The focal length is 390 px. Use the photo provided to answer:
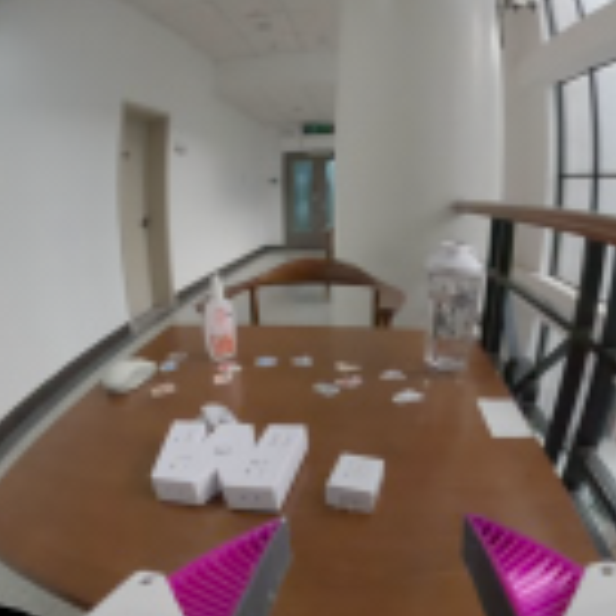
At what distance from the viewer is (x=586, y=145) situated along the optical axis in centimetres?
433.1

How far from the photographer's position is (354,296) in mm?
1843

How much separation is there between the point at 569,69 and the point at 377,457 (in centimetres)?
648.9

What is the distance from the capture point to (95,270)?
2794 millimetres

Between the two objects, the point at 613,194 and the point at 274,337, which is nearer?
the point at 274,337

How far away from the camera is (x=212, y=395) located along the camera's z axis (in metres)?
0.561

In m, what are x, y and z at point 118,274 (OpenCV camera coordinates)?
(-1.670, -0.347, 3.130)

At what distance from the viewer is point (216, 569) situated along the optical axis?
4.03 inches

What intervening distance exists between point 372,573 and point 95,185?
127.66 inches

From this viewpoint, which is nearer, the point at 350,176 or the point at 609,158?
the point at 350,176

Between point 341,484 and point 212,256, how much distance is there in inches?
203.73

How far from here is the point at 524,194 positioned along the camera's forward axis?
5606mm

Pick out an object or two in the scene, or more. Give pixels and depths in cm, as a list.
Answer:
- bottle (220, 323): 66.3 cm
- white pillar (417, 73): 142.7 cm
- worktop (136, 533): 29.5 cm
- chair (314, 274): 138.3 cm

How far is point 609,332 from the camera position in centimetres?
46.4

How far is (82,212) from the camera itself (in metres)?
2.543

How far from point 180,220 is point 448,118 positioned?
3496 millimetres

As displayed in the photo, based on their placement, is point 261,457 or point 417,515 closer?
point 417,515

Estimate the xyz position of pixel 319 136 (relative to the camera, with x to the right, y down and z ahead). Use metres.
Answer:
(0.113, -3.485, 7.342)
